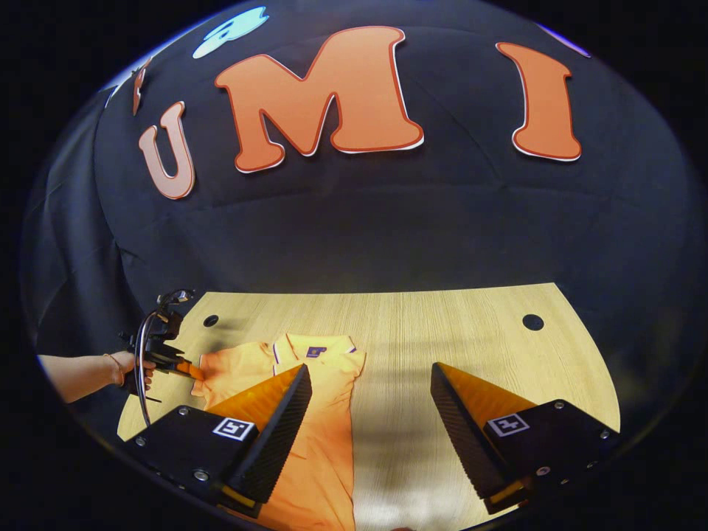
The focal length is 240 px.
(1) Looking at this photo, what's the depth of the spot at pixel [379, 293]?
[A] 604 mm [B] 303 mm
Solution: A
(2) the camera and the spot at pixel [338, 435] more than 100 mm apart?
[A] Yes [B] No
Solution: A
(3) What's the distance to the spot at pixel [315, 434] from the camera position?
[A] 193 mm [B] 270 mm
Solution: B
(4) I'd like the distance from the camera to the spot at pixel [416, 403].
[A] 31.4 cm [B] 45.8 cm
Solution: A
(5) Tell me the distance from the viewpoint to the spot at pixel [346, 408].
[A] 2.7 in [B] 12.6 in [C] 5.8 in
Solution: B
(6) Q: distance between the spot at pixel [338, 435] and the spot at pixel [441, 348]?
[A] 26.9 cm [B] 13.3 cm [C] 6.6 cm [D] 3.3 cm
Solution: A
